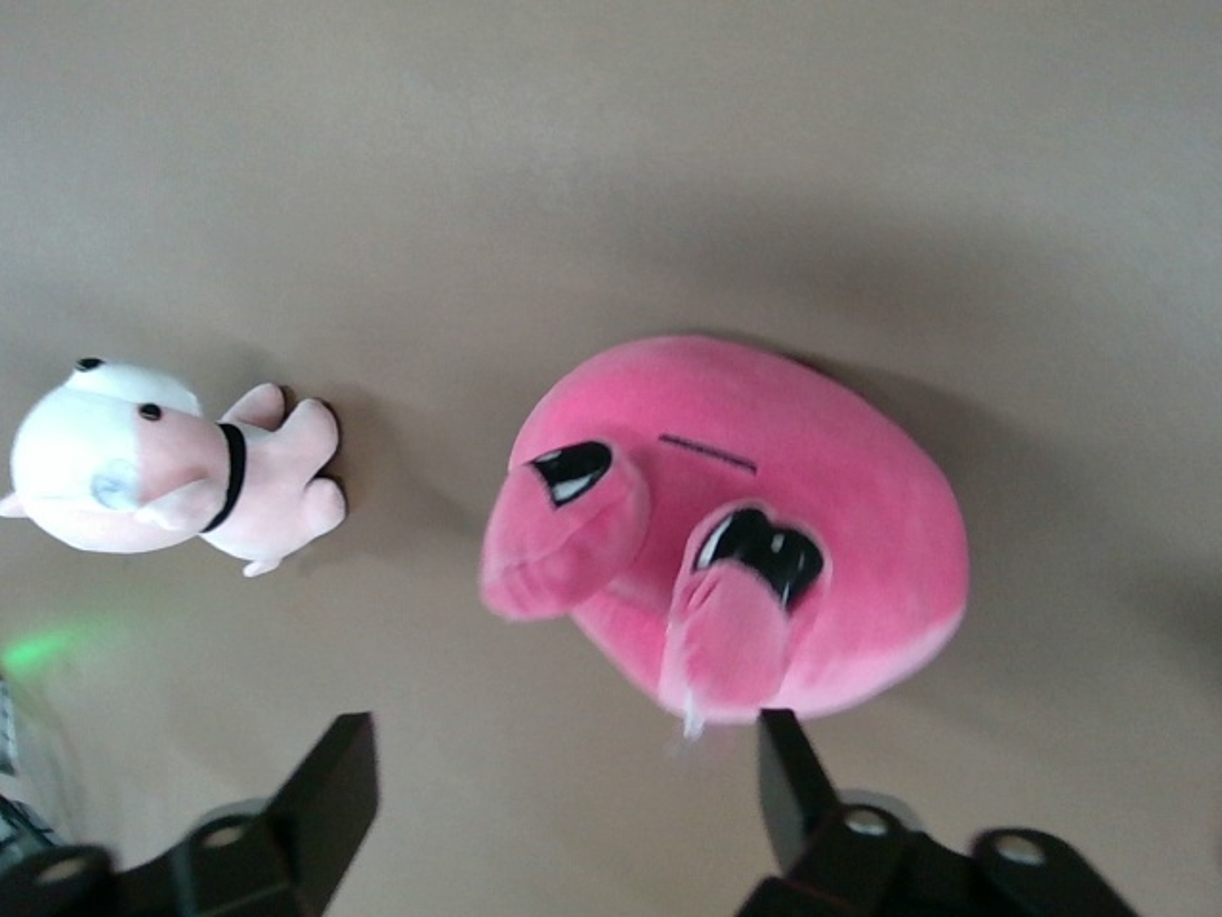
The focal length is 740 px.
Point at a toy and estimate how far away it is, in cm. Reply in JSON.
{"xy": [121, 463], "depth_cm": 39.6}
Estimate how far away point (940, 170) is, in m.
0.303
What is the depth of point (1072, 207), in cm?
28.5
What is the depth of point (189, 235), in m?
0.549
